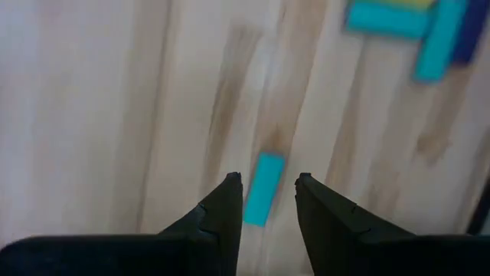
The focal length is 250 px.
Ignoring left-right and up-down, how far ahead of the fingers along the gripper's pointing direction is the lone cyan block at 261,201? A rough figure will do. 0.12 m
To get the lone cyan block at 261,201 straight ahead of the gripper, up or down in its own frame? down
